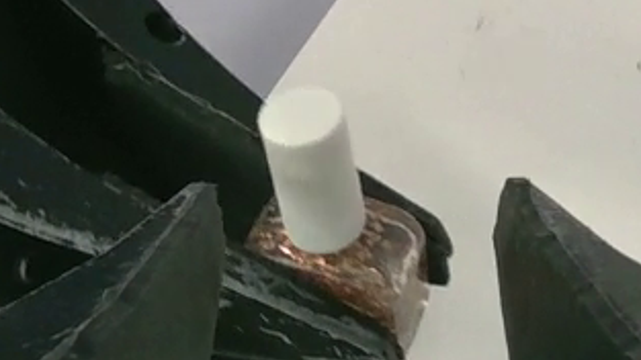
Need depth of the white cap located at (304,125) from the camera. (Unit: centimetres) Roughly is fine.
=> Approximately 15 centimetres.
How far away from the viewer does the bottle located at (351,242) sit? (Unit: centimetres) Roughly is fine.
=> I'd estimate 17 centimetres.
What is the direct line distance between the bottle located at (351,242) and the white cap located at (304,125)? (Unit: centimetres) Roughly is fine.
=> 3 centimetres
